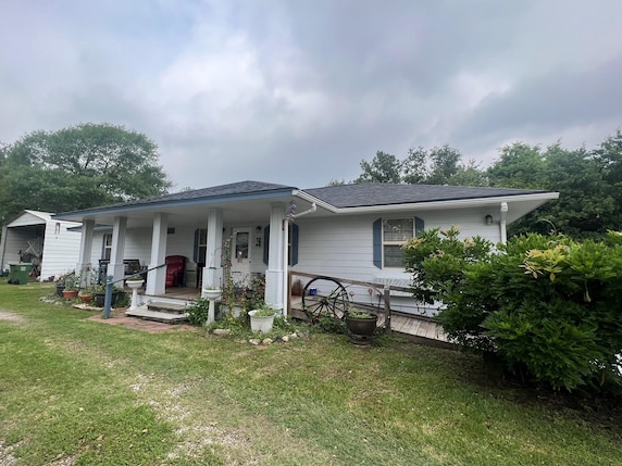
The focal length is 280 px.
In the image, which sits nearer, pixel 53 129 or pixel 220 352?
pixel 220 352

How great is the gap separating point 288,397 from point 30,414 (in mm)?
2308

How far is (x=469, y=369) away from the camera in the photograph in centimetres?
373

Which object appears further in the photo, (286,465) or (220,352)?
(220,352)

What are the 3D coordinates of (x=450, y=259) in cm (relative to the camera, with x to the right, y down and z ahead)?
(174, 33, 359)

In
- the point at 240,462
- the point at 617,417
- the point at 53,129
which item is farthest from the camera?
the point at 53,129

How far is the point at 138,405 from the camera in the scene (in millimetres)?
2564

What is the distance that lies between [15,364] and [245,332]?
3.00 meters

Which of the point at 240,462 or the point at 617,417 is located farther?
the point at 617,417

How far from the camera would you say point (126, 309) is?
7.12m

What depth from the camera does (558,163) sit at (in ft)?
46.0

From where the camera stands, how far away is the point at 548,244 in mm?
3055

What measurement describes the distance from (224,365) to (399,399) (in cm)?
218

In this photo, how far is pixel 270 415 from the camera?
2528 mm

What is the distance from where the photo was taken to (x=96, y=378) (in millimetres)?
3110

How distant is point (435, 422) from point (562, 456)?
848 mm

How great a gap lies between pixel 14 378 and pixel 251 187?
451 cm

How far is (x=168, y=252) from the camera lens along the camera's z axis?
32.6 ft

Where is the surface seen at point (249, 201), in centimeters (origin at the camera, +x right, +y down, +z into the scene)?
(-121, -61, 539)

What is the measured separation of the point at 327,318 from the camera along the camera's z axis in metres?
5.37

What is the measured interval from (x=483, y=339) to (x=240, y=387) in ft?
9.31

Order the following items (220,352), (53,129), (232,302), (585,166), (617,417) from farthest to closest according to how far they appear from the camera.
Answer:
(53,129)
(585,166)
(232,302)
(220,352)
(617,417)

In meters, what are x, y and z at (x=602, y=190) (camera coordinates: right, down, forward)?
(11.83, -1.71, 11.90)
